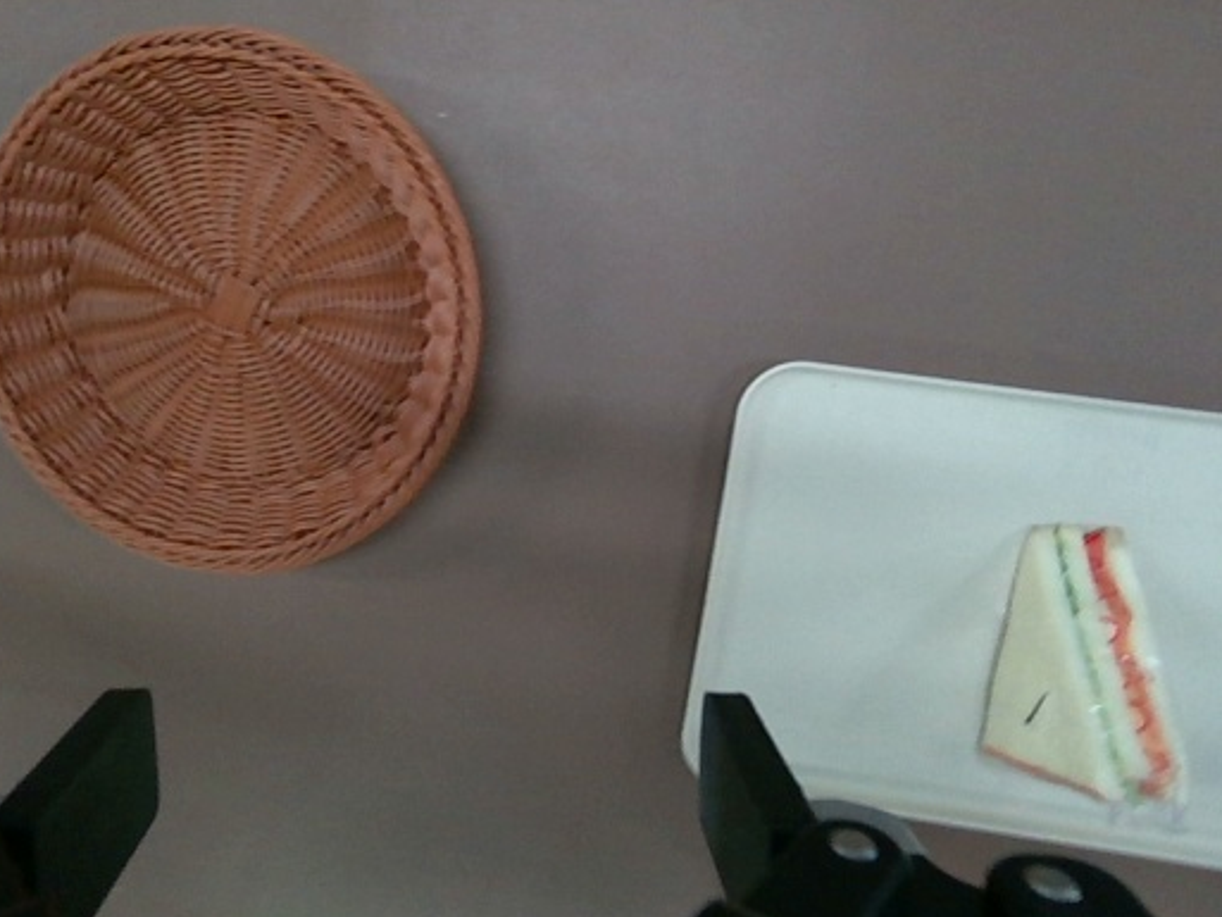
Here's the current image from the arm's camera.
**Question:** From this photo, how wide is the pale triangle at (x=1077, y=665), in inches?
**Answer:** 3.2 inches

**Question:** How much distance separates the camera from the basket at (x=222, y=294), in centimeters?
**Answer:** 53.2 centimeters

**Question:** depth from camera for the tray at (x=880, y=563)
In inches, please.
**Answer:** 21.1 inches

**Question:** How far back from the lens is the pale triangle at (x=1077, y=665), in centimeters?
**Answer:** 47.2 centimeters

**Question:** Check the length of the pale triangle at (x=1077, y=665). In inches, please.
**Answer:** 5.6 inches

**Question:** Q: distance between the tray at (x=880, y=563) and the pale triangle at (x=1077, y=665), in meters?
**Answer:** 0.108 meters

